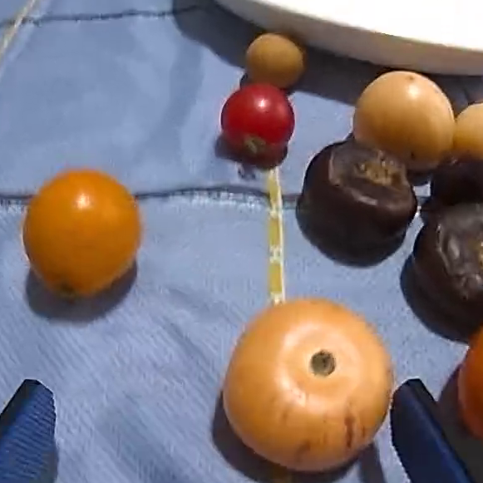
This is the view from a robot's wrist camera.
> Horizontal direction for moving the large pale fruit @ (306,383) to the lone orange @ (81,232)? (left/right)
left
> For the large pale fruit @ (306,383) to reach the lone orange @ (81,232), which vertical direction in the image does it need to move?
up
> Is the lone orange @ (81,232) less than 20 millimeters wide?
no
